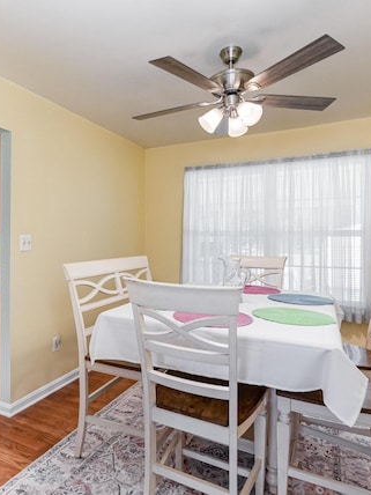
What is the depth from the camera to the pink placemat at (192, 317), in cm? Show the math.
Edge pixels: (174, 319), (252, 319)
Real size across the line of sight ≈ 36.4 cm
Apparent size = 252 - 174 = 78 px
Focal length ≈ 340 px
Depth = focal length · real size / apparent size = 340 · 36.4 / 78 = 158.7 cm
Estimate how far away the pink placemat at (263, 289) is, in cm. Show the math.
Edge pixels: (243, 289), (280, 290)
Real size across the line of sight ≈ 26.1 cm
Apparent size = √((280 - 243)² + (290 - 289)²) = 37 px
Depth = focal length · real size / apparent size = 340 · 26.1 / 37 = 239.8 cm
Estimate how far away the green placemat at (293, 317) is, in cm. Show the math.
Edge pixels: (252, 313), (335, 319)
Real size across the line of sight ≈ 39.7 cm
Apparent size = √((335 - 252)² + (319 - 313)²) = 83 px
Depth = focal length · real size / apparent size = 340 · 39.7 / 83 = 162.6 cm
